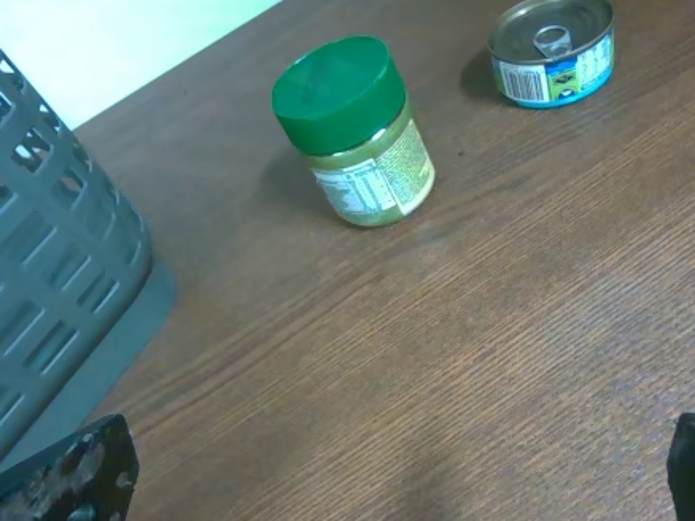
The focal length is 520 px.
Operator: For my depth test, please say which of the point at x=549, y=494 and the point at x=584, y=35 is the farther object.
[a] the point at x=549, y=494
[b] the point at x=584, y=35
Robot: [b] the point at x=584, y=35
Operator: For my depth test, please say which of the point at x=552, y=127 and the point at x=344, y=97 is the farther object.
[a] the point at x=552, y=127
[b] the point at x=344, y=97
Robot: [a] the point at x=552, y=127
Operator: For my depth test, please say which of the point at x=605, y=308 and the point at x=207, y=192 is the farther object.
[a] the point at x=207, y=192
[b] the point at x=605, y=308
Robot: [a] the point at x=207, y=192
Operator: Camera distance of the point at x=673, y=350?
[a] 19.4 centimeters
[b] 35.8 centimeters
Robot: [a] 19.4 centimeters
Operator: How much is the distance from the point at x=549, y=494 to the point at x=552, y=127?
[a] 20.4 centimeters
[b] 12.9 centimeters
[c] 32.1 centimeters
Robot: [a] 20.4 centimeters
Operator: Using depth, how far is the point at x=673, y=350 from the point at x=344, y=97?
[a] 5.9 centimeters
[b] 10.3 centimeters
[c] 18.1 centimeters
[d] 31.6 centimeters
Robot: [c] 18.1 centimeters
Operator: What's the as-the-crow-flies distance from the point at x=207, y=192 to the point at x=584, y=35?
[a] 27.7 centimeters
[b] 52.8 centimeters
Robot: [a] 27.7 centimeters
